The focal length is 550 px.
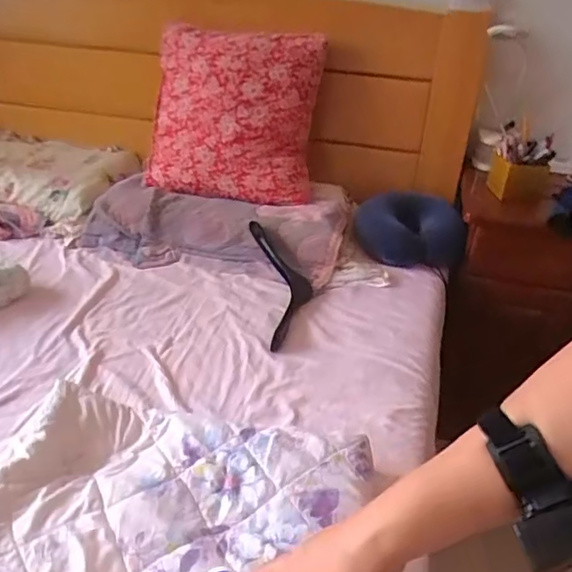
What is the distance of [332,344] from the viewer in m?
1.12

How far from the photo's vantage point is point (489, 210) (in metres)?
1.49

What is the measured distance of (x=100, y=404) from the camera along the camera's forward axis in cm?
85.8

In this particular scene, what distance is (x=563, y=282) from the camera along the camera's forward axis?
1266 mm

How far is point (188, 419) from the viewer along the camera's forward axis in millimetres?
821

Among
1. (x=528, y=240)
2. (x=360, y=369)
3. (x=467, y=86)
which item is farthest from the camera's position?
(x=467, y=86)

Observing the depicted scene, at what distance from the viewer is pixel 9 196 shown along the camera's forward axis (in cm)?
164.6

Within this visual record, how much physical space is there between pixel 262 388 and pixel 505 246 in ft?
2.18

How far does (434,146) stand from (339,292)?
534mm

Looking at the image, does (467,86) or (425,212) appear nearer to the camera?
(467,86)

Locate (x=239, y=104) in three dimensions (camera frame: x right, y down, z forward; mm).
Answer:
(-124, -488, 1481)

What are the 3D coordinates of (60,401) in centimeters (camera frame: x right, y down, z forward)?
(-33.9, 17.3, 82.5)

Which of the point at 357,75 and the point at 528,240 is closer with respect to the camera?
the point at 528,240

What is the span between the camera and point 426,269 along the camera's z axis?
134.7cm

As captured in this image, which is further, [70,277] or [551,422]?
[70,277]

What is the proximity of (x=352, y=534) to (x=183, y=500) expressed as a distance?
37.1 cm

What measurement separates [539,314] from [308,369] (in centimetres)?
64.0

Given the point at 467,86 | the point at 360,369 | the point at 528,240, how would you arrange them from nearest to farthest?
1. the point at 360,369
2. the point at 528,240
3. the point at 467,86

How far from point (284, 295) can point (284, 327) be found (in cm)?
16.4

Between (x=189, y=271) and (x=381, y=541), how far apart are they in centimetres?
103.9

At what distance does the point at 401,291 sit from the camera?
4.220ft

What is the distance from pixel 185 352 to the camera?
1.08m

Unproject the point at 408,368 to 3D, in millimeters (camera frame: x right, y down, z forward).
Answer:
(236, 158, 1059)
